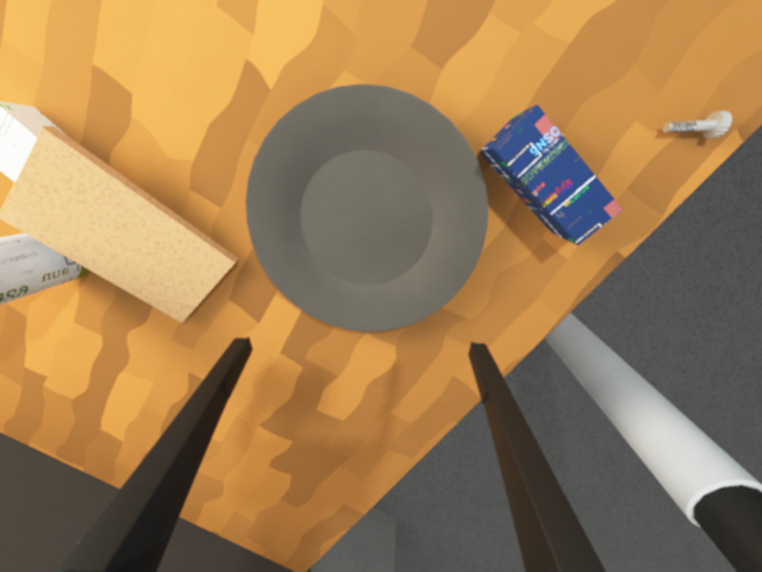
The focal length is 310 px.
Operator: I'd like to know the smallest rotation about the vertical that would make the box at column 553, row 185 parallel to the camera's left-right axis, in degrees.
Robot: 43°.
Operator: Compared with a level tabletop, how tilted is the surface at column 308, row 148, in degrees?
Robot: 17°.
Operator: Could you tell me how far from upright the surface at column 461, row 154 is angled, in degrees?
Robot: 75°.
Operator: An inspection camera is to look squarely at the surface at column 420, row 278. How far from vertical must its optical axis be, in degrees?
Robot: 19°.
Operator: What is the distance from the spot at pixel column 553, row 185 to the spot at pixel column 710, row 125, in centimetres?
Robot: 14.0 centimetres.
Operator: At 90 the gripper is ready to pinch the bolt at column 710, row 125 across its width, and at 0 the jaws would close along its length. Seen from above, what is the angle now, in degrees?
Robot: 3°.
